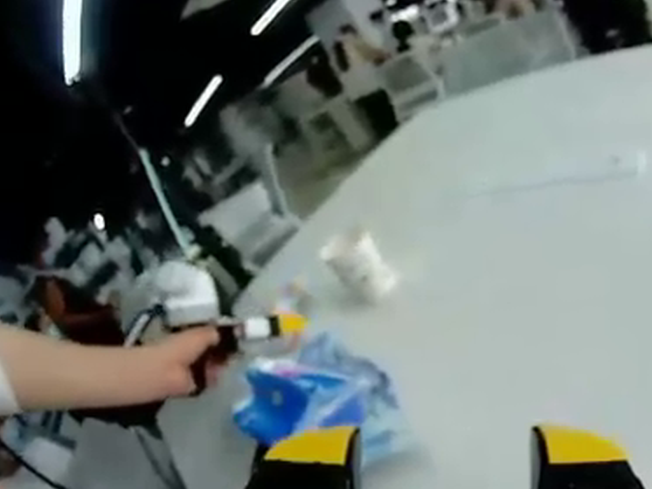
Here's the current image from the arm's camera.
<question>What's the depth to the spot at column 247, row 142?
A. 4.68 metres
B. 6.86 metres
C. 2.17 metres
D. 3.19 metres</question>
<answer>A</answer>
<question>Between the spot at column 228, row 191 and the spot at column 348, row 55, what's closest to the camera?
A. the spot at column 228, row 191
B. the spot at column 348, row 55</question>
<answer>B</answer>
<question>How far away does the spot at column 285, row 27 sit from the point where this was shot?
A. 3.90 metres
B. 1.90 metres
C. 0.92 metres</question>
<answer>A</answer>
